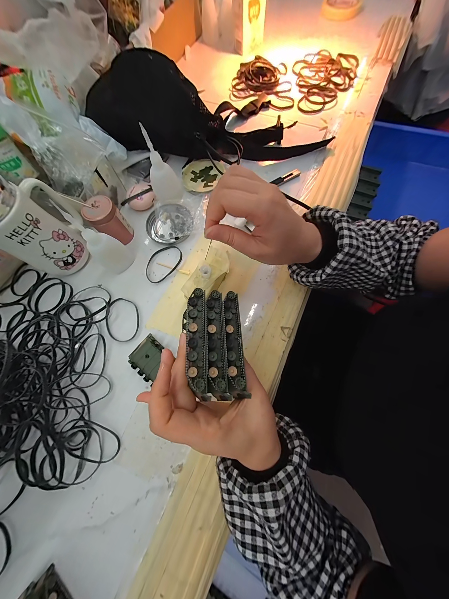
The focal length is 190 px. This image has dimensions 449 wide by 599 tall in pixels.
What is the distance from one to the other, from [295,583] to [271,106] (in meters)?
0.728

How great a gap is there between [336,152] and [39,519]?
68.6 cm

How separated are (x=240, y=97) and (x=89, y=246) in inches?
18.72

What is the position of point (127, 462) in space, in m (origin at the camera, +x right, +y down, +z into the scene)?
(-0.118, 0.198, 0.230)

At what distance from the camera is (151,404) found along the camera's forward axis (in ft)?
0.463

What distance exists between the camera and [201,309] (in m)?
0.180

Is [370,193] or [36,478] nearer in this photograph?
[36,478]

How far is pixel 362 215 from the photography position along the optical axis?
1.642 feet

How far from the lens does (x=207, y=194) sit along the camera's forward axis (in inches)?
13.25

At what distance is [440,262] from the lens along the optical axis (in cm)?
23.5

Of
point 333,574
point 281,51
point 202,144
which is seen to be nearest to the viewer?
point 333,574

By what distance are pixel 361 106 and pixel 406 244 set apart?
1.159ft

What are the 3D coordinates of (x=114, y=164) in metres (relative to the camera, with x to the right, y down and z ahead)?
(-0.201, -0.248, 0.347)

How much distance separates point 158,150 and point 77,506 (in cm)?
56.3

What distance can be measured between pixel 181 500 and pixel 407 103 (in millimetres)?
1332

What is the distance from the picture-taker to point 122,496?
0.732 ft

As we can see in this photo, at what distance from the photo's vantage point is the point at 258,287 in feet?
0.953

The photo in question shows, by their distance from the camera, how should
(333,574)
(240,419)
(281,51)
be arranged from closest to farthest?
1. (240,419)
2. (333,574)
3. (281,51)

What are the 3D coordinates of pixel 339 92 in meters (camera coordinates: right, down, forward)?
(0.245, -0.440, 0.403)

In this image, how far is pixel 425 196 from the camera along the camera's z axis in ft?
1.933

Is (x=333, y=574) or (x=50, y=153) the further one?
(x=50, y=153)

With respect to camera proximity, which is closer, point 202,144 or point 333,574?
point 333,574

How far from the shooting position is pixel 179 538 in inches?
8.02
